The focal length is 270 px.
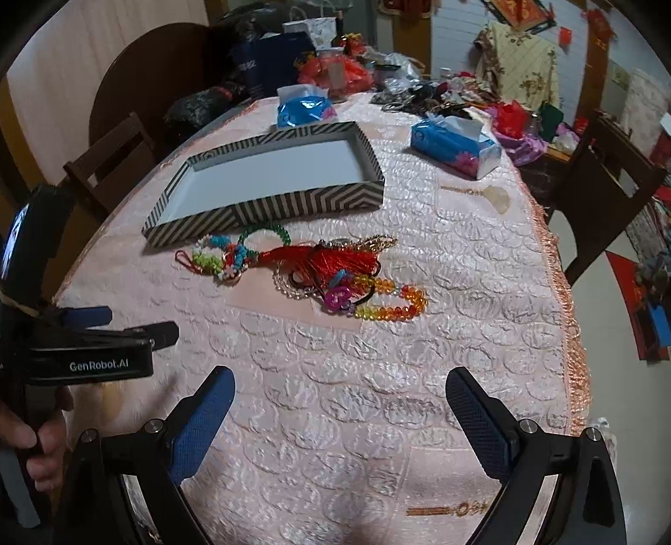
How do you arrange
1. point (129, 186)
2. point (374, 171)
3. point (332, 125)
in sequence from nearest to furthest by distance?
1. point (374, 171)
2. point (332, 125)
3. point (129, 186)

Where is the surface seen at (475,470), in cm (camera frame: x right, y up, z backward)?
(10.2, -14.0, -13.2)

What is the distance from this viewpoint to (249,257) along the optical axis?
0.911 ft

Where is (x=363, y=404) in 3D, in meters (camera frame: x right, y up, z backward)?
(0.021, -0.097, -0.178)

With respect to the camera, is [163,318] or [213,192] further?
[213,192]

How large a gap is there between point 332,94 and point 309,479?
855 millimetres

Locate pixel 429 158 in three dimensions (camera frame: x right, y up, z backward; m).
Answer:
(0.154, 0.192, -0.395)

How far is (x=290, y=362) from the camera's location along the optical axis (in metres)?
0.20

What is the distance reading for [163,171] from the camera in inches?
20.09

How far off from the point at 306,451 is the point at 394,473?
65 millimetres

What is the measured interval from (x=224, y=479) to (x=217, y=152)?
50.9 centimetres

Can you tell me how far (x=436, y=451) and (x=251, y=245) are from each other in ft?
0.91

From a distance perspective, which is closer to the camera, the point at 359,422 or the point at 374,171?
the point at 359,422

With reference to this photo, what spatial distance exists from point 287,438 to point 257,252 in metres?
0.19

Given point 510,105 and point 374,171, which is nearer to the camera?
point 374,171

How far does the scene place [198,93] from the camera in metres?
0.81

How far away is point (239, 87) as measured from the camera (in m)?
0.98

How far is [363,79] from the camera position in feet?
2.16

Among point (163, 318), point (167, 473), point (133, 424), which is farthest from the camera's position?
point (163, 318)

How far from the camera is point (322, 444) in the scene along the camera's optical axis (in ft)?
0.53

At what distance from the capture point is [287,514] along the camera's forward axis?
0.414ft

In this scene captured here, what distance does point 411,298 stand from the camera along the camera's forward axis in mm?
233

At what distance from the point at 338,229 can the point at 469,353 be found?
0.19 m
